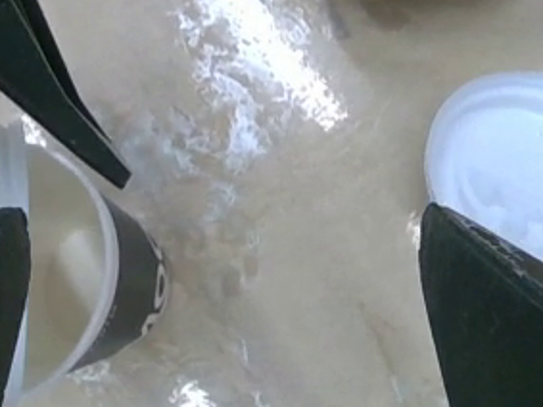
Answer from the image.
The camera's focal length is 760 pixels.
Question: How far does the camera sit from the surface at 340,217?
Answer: 35.2 centimeters

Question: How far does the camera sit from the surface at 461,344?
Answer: 12.7 centimeters

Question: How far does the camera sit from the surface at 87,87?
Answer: 38.4 centimeters

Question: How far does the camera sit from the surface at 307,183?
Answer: 35.7 centimeters

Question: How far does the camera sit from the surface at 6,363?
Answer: 13.4 centimeters

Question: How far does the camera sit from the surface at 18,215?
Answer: 14.0 centimeters

